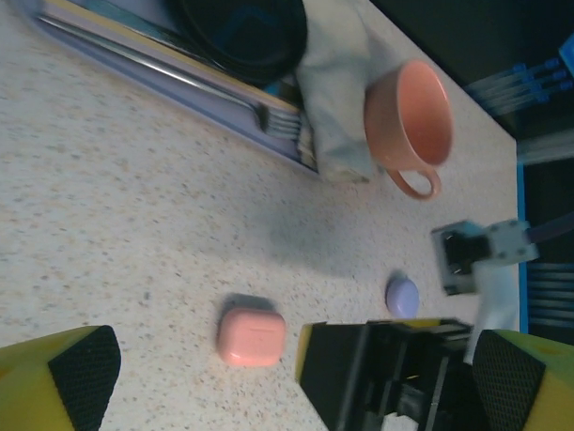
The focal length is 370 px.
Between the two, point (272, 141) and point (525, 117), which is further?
point (525, 117)

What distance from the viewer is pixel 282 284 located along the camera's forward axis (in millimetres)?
338

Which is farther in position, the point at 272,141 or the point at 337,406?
the point at 272,141

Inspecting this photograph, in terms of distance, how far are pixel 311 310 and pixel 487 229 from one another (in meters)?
0.206

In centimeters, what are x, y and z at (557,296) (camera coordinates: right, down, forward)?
(53.3, 15.9, 70.9)

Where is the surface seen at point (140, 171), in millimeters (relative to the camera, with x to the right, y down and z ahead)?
(-107, -32, 267)

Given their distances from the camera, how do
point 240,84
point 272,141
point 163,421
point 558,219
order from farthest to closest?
point 272,141 > point 240,84 > point 163,421 > point 558,219

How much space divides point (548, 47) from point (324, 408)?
0.604 metres

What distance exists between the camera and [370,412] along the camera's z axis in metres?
0.184

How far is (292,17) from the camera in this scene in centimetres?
35.2

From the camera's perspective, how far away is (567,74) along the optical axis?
57.6cm

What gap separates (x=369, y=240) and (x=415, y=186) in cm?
13.0

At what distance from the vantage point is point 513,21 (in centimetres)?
49.0

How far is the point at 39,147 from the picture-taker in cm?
22.8

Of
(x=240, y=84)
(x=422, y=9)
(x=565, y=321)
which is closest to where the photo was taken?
(x=240, y=84)

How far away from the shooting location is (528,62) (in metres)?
0.560

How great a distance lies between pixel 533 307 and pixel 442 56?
0.534m

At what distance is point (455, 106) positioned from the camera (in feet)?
1.987

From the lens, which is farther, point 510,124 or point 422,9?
point 510,124

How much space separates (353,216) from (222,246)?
0.558ft

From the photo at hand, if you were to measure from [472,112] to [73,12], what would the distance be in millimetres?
625

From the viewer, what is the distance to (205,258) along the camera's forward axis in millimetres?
292

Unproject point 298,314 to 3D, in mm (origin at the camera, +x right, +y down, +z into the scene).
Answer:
(11, 93, 347)
